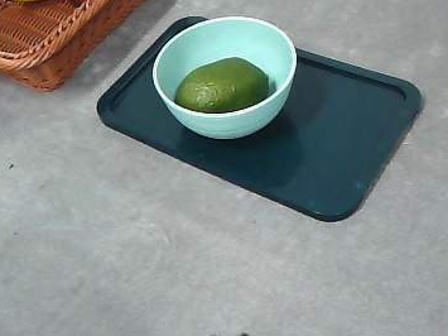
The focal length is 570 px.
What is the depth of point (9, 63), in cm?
51.0
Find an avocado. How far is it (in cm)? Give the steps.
Location: (221, 85)
Edge pixels: (176, 93), (268, 78)
Size in pixels = √((268 - 176)² + (93 - 78)²) = 93 px
Actual size ≈ 7.9 cm
Distance = focal length · actual size / size in pixels = 570 · 7.9 / 93 = 48.4 cm
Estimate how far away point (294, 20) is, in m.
0.585
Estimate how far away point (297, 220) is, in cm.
44.8
